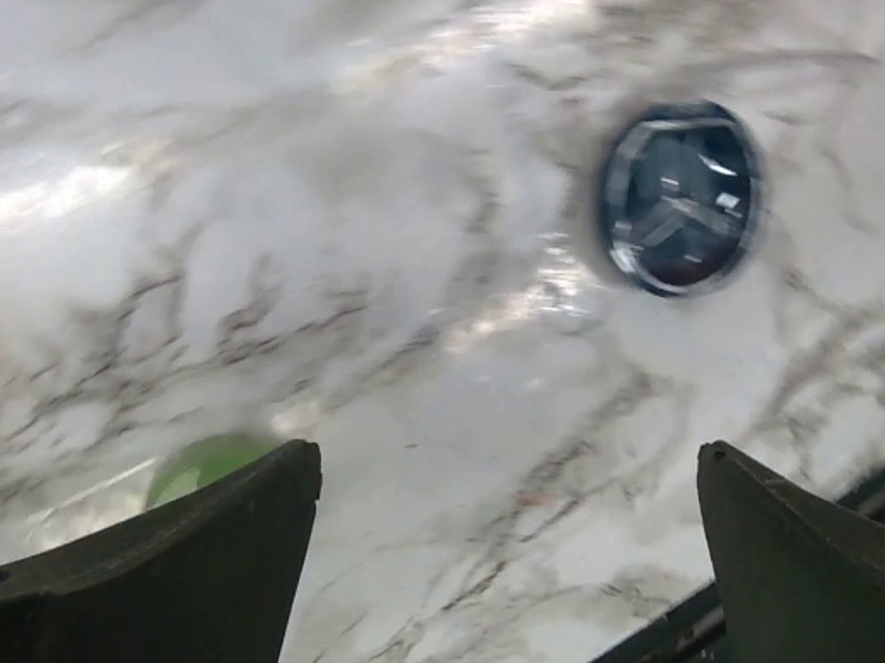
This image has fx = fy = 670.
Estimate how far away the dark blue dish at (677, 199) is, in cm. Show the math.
True span ~ 7.1 cm
Edges: (669, 104), (686, 295)
Apparent span = sqrt((686 - 669)**2 + (295 - 104)**2) = 192 px
Distance = focal length * true span / apparent span = 670 * 7.1 / 192 = 24.8 cm
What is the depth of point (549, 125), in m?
0.239
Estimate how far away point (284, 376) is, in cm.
22.0
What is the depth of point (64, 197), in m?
0.184
